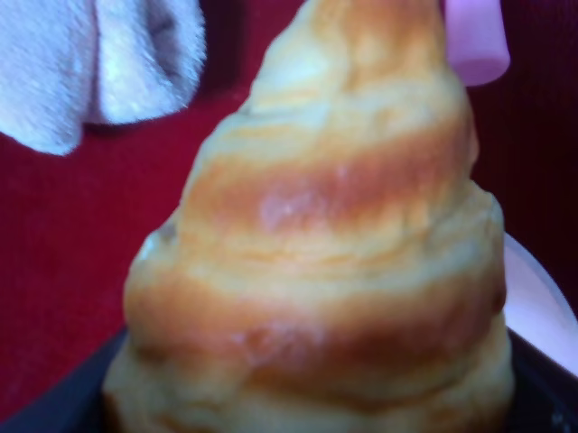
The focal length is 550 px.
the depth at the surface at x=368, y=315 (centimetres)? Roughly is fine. The surface at x=368, y=315 sits about 7 cm away.
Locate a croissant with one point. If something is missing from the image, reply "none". x=334, y=253
